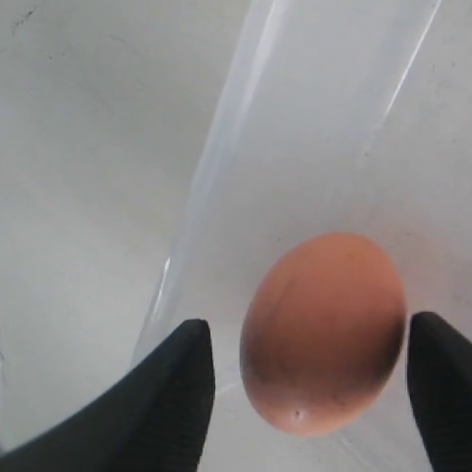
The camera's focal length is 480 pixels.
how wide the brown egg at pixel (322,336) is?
In reality, the brown egg at pixel (322,336) is 39 millimetres wide.
